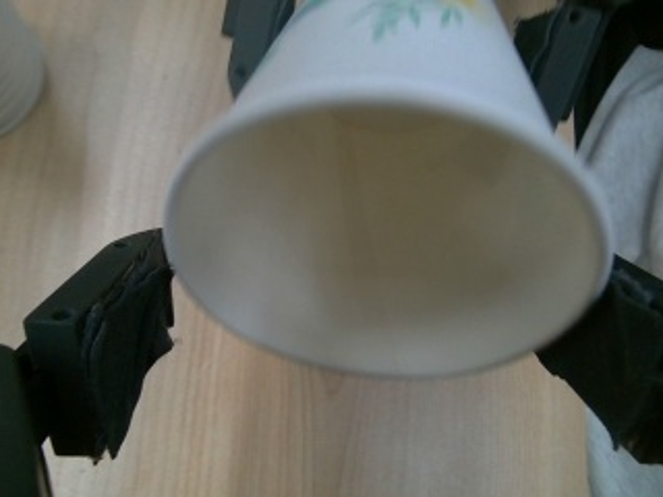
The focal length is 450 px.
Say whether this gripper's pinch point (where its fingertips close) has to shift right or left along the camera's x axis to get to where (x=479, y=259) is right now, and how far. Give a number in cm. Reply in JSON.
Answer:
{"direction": "right", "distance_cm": 2.7}

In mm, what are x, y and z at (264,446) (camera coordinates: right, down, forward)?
(-29, 84, 190)

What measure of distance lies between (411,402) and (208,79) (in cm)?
18.2

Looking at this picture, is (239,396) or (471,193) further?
(239,396)

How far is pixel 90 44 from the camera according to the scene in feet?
0.686

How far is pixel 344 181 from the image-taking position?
10.1 cm

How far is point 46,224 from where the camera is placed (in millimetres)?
188

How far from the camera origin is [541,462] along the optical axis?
0.215 meters

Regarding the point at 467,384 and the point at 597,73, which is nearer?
the point at 467,384

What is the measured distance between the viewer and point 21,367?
6.5 cm

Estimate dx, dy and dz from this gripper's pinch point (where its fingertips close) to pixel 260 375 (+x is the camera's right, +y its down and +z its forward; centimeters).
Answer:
(-3.3, 5.4, 8.3)

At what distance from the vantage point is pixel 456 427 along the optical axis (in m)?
0.209

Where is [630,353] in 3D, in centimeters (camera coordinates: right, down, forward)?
(4.8, 1.7, 7.5)

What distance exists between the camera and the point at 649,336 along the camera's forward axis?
0.237 ft

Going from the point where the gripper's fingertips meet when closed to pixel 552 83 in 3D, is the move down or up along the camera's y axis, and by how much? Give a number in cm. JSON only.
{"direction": "up", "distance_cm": 3.9}

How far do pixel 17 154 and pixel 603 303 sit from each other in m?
0.224

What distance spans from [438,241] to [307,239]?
0.090 feet

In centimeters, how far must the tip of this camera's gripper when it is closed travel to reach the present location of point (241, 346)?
10.2

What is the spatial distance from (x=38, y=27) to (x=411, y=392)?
24.7 cm

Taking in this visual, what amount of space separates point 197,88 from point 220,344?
0.124 meters

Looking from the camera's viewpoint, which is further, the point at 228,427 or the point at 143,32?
the point at 143,32

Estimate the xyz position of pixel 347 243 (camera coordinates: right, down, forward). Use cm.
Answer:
(0.3, -0.1, 9.9)

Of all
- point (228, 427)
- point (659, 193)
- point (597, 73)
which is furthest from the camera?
point (597, 73)

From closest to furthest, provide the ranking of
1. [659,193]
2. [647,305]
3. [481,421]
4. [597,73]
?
1. [647,305]
2. [481,421]
3. [659,193]
4. [597,73]

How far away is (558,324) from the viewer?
84 millimetres

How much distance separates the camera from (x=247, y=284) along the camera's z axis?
8.7cm

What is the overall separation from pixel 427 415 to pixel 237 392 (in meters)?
0.087
